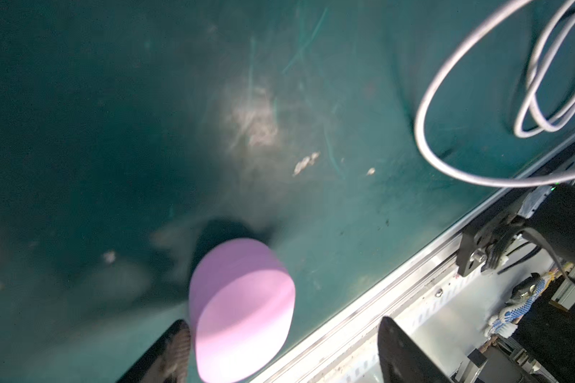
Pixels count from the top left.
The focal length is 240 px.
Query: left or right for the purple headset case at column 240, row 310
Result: Left.
